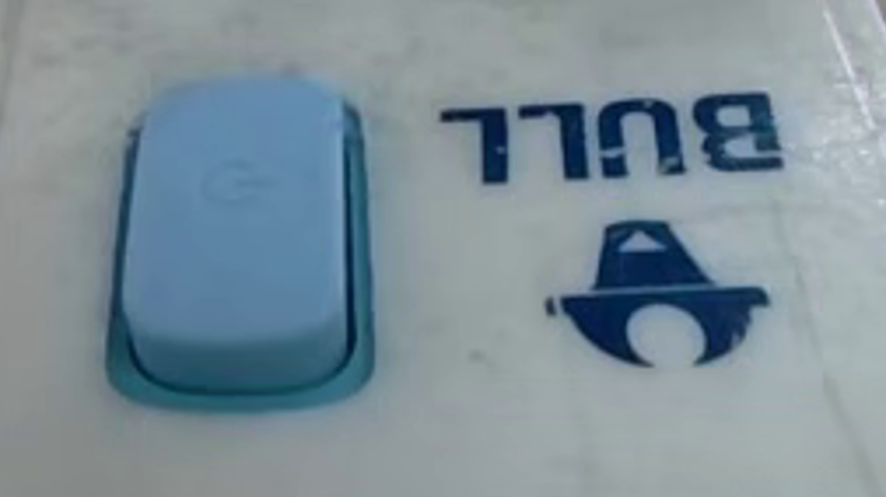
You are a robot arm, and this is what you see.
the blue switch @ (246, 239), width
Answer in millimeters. I'd put it at 13 millimeters.
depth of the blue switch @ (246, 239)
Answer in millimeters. Close to 69 millimeters.
